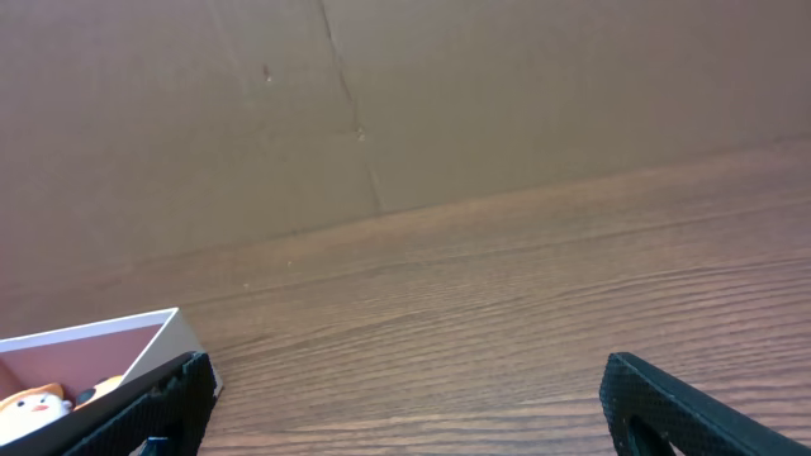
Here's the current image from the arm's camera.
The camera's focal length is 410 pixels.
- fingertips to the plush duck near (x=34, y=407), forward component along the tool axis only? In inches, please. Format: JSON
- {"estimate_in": 6.9}
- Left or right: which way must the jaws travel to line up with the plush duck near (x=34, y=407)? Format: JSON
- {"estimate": "left"}
